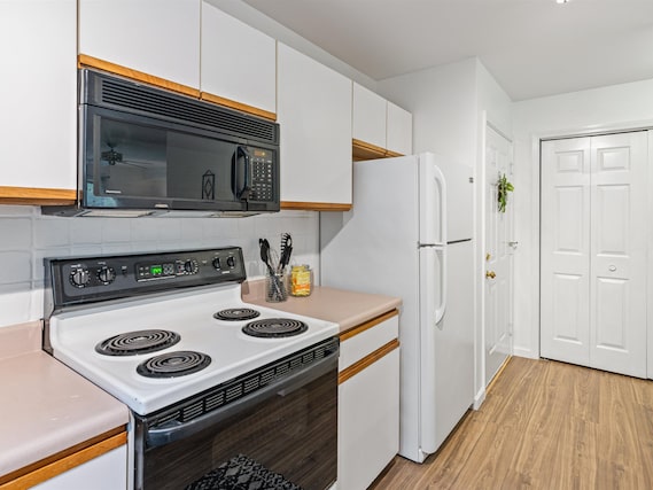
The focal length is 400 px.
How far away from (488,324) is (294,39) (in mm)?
2423

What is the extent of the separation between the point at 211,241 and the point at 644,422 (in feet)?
9.56

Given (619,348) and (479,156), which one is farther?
(619,348)

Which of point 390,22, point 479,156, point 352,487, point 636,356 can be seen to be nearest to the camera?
point 352,487

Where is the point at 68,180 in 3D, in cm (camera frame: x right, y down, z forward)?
(-71, -18, 112)

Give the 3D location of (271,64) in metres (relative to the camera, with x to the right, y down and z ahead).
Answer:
(-0.23, -0.77, 1.71)

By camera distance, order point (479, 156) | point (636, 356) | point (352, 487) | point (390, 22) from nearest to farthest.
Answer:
point (352, 487) → point (390, 22) → point (479, 156) → point (636, 356)

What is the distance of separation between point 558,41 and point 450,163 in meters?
1.08

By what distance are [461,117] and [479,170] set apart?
15.0 inches

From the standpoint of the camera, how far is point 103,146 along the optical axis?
1.15 metres

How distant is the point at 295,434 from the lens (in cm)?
135

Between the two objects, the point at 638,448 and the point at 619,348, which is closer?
the point at 638,448

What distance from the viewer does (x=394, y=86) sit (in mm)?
3046

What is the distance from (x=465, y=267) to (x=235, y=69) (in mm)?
1756

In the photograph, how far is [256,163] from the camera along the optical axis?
5.20ft

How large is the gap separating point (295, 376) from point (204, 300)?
639mm

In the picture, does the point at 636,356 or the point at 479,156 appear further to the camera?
the point at 636,356

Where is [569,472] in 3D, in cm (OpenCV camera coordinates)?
(127, 119, 208)

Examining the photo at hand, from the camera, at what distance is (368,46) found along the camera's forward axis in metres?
2.51

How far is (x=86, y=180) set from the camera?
112 cm

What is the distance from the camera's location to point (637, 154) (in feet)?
10.5

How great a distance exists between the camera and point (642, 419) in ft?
8.53

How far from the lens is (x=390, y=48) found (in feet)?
8.34
